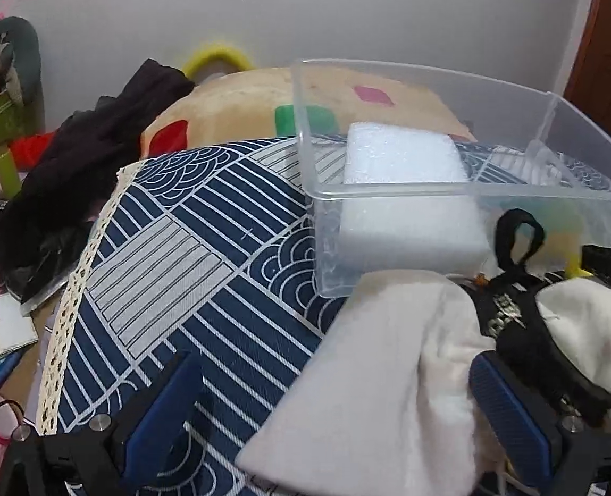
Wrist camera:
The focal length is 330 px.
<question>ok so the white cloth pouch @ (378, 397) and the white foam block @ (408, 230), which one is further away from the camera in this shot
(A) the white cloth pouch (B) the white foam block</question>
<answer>(B)</answer>
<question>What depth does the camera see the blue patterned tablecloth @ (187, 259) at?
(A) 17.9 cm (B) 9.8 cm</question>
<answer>(A)</answer>
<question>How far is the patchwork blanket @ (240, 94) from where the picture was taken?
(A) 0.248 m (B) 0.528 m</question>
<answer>(B)</answer>
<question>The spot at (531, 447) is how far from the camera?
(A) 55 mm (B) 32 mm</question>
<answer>(A)</answer>
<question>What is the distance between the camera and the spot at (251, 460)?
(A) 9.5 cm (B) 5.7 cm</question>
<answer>(A)</answer>
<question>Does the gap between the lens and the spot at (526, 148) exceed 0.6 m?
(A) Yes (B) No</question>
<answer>(B)</answer>
